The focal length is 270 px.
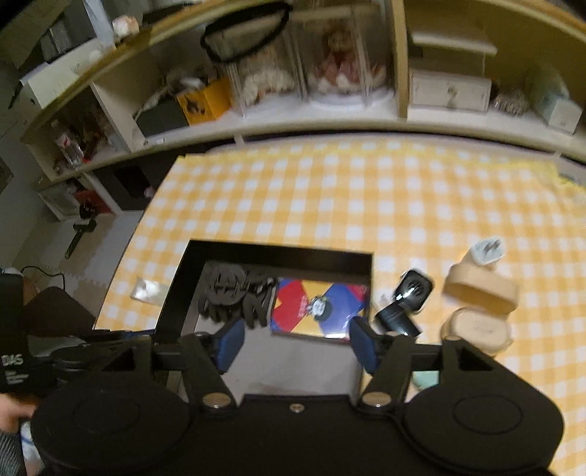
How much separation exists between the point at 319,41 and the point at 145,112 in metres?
0.475

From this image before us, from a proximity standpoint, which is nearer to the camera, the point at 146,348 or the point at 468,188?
the point at 146,348

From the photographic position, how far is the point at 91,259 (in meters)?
0.810

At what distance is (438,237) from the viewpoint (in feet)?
0.995

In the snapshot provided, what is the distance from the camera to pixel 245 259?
11.80 inches

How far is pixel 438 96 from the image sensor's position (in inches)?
16.09

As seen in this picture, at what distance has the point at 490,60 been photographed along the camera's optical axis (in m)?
0.412

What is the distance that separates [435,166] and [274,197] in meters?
0.240

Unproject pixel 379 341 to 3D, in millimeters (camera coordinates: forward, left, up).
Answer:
(97, -31, -33)

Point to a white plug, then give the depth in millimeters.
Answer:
(485, 253), 245 millimeters

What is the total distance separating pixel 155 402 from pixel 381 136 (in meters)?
0.509

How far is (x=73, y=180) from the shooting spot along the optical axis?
83.6 cm

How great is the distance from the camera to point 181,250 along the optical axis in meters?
0.363

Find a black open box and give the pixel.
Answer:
[278, 253]

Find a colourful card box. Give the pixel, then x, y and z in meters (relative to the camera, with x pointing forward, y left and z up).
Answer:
(319, 308), at (0.274, -0.021, -0.054)

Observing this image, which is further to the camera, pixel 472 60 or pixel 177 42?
pixel 177 42

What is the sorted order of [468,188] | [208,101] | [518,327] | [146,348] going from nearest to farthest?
[146,348]
[518,327]
[468,188]
[208,101]

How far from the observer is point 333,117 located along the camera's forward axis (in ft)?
1.545

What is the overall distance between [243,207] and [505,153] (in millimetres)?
454

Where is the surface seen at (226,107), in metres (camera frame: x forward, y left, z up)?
(0.585, 0.179, 0.364)
